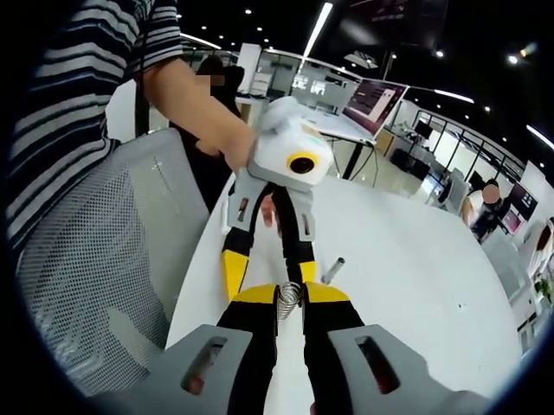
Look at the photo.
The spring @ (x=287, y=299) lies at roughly 11.5 cm from the camera.
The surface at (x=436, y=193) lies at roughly 334.6 cm from the camera.
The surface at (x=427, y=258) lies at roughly 36.6 cm from the camera.
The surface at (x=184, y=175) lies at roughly 26.5 cm from the camera.
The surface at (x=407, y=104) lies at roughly 400.6 cm from the camera.
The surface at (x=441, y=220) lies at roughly 60.2 cm from the camera.
